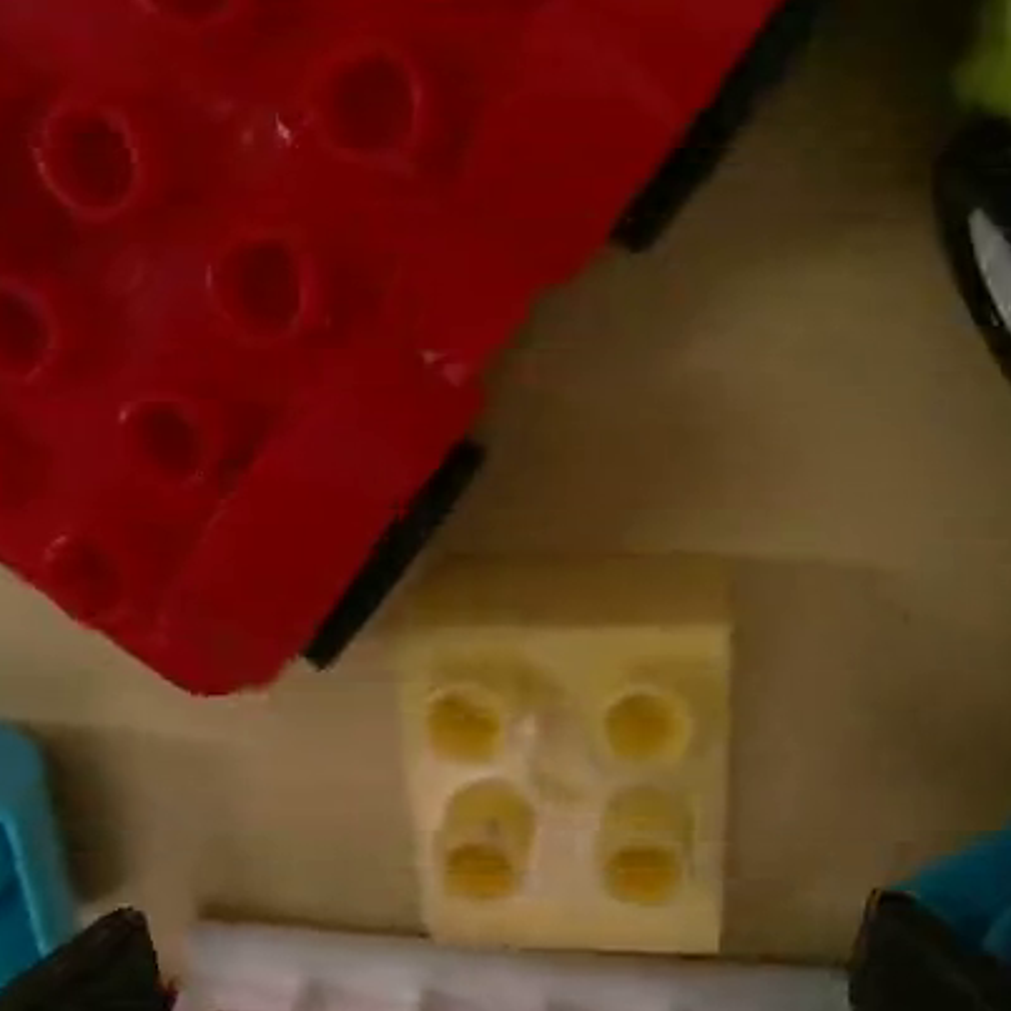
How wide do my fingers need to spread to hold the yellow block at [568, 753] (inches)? 1.2 in
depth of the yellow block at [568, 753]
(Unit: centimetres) 9.3 cm
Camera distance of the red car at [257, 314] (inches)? 3.1 in
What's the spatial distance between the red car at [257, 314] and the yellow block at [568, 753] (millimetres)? 48 mm
